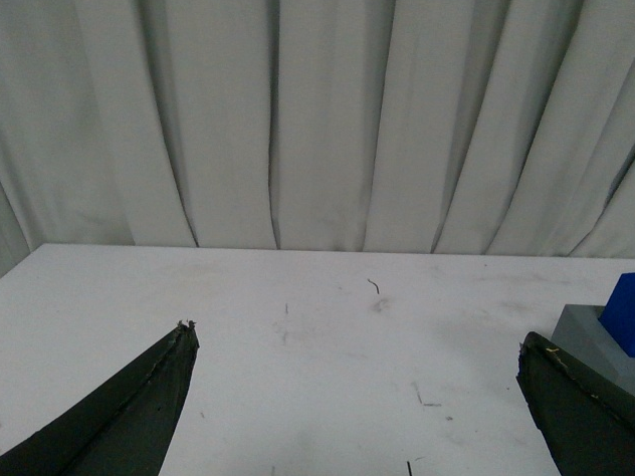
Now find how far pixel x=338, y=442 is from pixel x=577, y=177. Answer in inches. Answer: around 17.9 in
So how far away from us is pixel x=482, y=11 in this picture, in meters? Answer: around 0.432 m
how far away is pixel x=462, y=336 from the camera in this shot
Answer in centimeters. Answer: around 47.8 cm
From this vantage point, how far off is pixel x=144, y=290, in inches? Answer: around 20.9 in
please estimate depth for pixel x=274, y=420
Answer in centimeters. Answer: around 37.2 cm
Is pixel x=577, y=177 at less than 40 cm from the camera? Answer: nope
